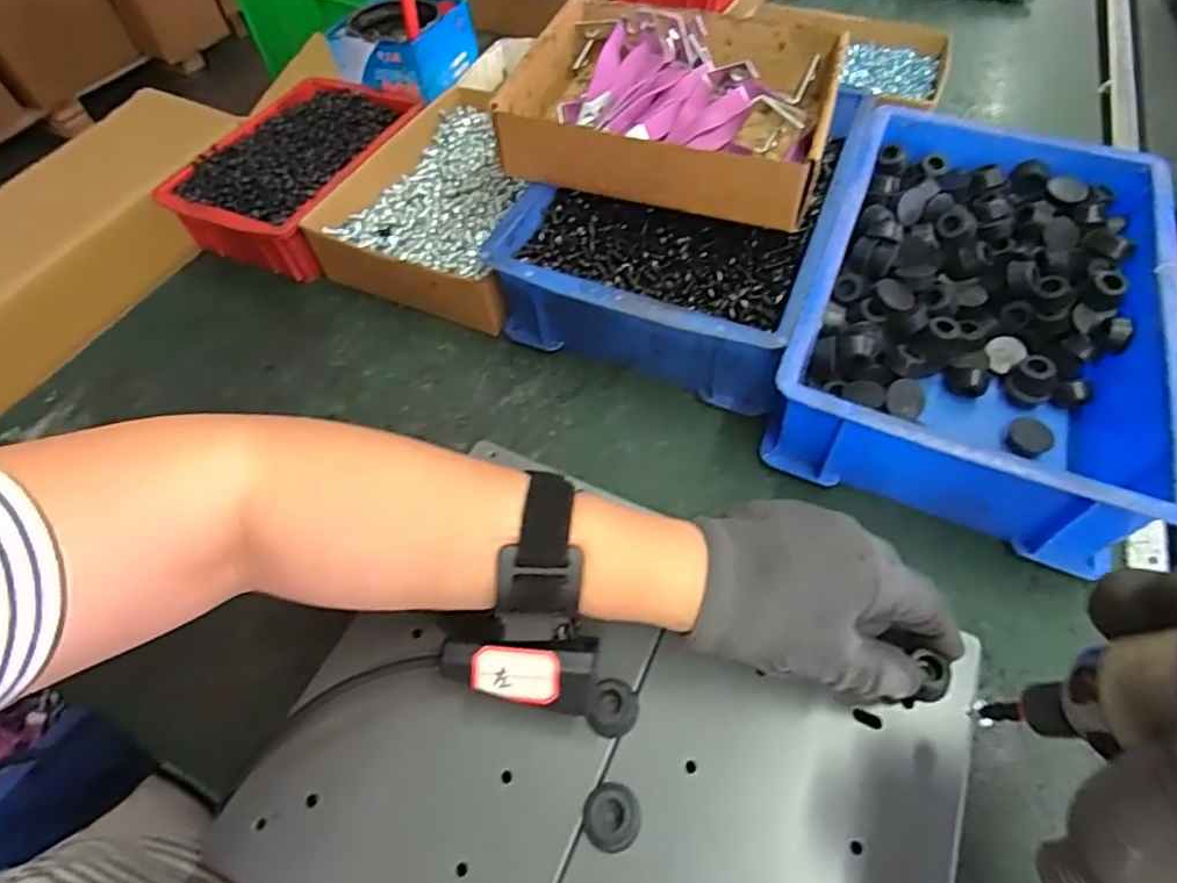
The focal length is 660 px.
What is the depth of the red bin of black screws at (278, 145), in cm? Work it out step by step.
Edges: (335, 79), (228, 258)
Actual span ≈ 17.6 cm
Span in pixels = √((335 - 228)² + (258 - 79)²) = 209 px
Distance = focal length · actual span / span in pixels = 660 · 17.6 / 209 = 55.6 cm
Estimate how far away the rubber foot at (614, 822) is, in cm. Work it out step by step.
Edges: (611, 781), (611, 854)
Actual span ≈ 3.2 cm
Span in pixels = 854 - 781 = 73 px
Distance = focal length · actual span / span in pixels = 660 · 3.2 / 73 = 28.9 cm
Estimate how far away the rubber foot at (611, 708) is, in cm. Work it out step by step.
Edges: (611, 678), (611, 739)
Actual span ≈ 2.9 cm
Span in pixels = 739 - 678 = 61 px
Distance = focal length · actual span / span in pixels = 660 · 2.9 / 61 = 31.4 cm
